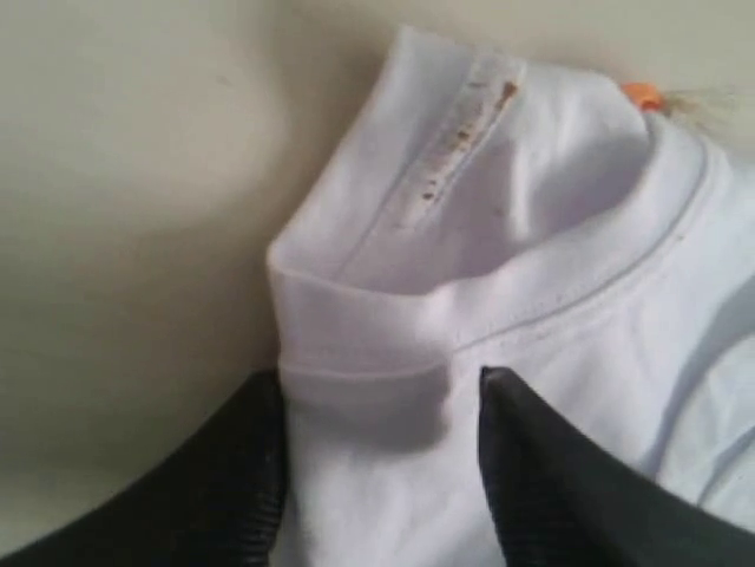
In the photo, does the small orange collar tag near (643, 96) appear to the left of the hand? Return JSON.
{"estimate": false}
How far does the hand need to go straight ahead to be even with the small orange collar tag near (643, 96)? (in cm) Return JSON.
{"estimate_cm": 5.9}
